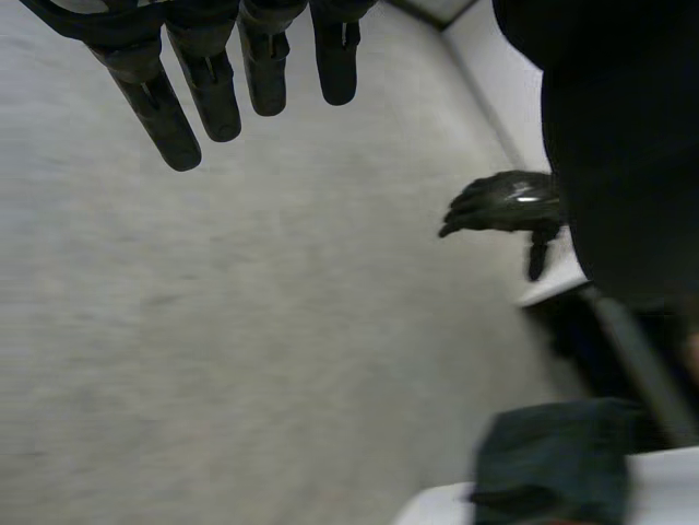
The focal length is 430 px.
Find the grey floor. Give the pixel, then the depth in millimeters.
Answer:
(220, 328), 762 millimeters

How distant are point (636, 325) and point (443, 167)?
92.9 centimetres

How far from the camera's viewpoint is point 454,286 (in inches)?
54.95

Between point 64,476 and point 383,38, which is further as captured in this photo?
point 383,38

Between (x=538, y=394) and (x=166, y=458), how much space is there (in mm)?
1266

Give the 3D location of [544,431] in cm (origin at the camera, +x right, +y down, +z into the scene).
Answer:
(28.6, 24.4, 62.9)

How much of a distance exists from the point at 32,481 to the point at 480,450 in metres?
0.623

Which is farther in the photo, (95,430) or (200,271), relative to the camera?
(200,271)

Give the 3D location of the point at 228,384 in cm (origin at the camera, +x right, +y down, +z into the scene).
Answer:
(-20.7, 20.1, 72.7)

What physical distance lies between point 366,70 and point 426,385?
1.235 m

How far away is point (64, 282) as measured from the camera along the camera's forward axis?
24.51 inches

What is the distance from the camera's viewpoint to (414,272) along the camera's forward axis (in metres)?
1.267

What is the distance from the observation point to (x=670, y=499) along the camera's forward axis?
21.04 inches

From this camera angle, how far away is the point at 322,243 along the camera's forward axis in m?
1.049

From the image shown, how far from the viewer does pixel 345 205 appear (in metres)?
1.187

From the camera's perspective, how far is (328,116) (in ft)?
4.371

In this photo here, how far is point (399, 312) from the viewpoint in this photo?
1.135 metres

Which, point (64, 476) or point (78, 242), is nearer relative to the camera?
point (64, 476)
